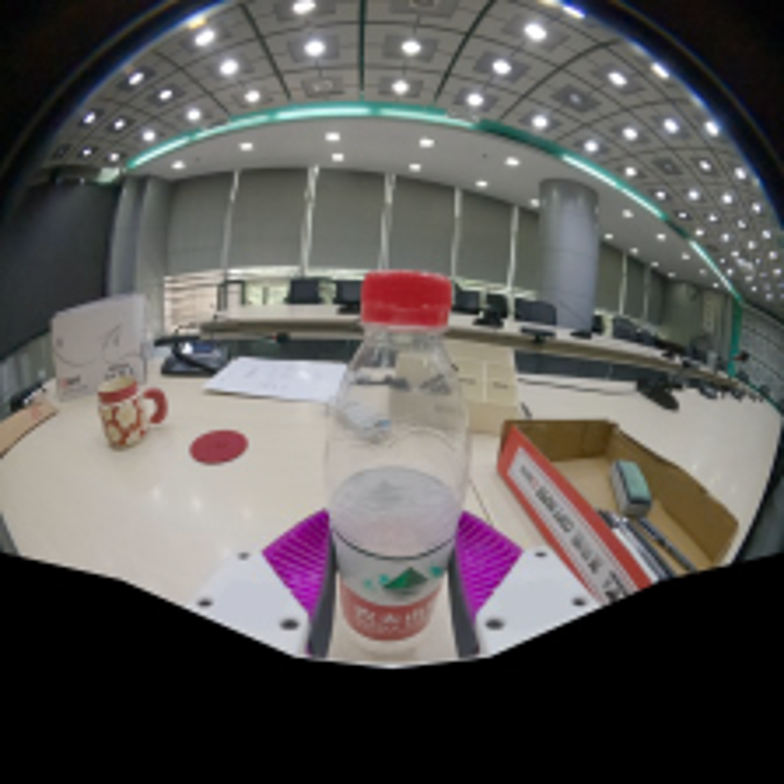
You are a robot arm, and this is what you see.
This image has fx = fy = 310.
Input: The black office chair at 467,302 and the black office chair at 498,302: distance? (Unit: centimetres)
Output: 85.3 cm
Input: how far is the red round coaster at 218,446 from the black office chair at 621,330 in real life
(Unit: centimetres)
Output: It comes to 435.5 cm.
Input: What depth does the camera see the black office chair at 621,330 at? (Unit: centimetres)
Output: Estimated at 314.3 cm.
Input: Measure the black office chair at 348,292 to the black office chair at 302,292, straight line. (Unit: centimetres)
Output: Just about 75.8 cm.
